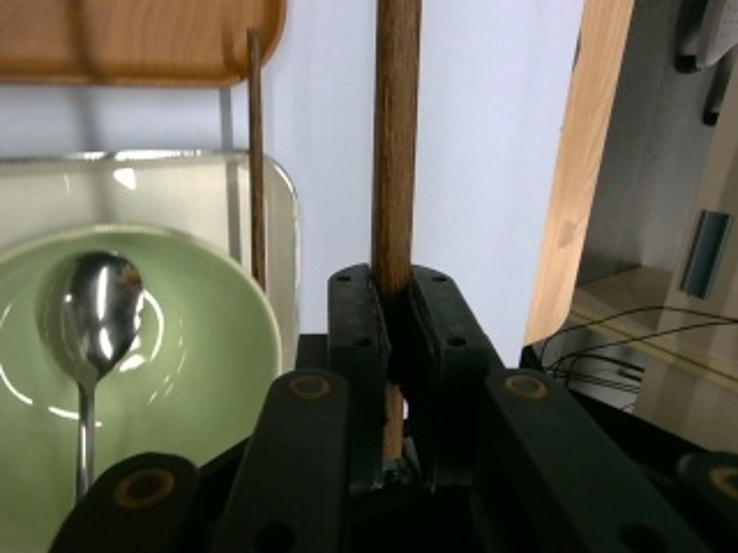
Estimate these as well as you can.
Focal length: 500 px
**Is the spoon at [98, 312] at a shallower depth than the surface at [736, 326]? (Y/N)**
Y

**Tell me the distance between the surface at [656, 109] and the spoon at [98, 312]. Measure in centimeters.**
180.9

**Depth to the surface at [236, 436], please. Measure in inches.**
7.8

